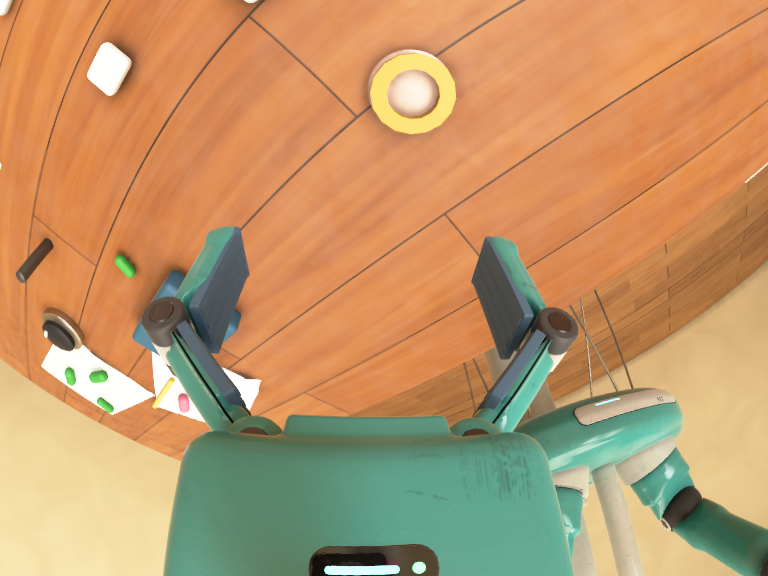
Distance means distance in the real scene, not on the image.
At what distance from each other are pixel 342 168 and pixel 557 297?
33.1cm

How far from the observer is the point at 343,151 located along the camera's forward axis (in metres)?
0.283

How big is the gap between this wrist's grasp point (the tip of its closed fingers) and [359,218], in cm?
20.5

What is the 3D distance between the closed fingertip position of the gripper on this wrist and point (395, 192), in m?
0.196

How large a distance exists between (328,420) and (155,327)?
0.060 metres

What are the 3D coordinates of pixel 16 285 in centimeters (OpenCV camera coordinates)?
(-65.4, -0.4, 34.8)

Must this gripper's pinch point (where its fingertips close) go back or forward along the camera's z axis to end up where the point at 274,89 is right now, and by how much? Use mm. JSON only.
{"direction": "forward", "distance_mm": 104}

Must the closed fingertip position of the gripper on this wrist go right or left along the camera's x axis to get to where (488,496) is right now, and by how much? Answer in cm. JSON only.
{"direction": "right", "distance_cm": 2.6}

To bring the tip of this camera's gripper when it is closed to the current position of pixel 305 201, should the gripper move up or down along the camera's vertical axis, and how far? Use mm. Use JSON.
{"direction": "up", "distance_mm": 69}

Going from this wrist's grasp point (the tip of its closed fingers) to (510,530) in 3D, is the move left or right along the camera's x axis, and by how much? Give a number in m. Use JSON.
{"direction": "right", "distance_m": 0.029}

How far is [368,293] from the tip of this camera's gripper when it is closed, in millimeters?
269

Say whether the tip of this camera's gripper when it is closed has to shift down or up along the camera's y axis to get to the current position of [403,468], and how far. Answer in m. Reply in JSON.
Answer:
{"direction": "down", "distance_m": 0.044}

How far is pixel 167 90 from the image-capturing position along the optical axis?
222 mm

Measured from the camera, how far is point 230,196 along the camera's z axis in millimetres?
304

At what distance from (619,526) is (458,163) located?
2.222 ft

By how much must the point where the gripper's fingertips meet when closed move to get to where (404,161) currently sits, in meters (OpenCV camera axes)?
(0.027, -0.101, 0.158)

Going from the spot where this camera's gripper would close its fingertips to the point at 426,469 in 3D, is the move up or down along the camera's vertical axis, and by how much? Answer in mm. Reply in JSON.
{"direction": "down", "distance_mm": 44}

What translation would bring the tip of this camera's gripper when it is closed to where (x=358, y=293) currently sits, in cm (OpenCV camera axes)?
(-2.2, 2.1, 26.7)

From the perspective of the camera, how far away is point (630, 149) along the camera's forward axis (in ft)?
0.913

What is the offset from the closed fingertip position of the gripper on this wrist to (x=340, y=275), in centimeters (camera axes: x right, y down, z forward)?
(-4.1, 0.0, 24.6)
